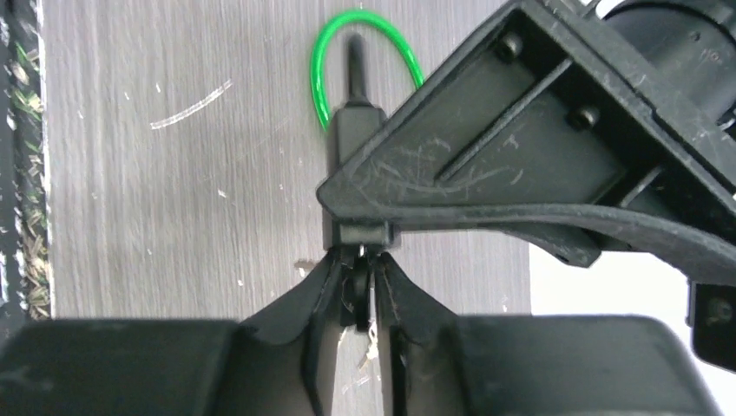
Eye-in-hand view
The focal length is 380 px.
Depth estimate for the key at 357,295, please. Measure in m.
I'd say 0.131 meters.

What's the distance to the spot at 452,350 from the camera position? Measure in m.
Somewhere near 0.034 meters.

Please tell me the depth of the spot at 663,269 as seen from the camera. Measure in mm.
Roughly 588 millimeters.

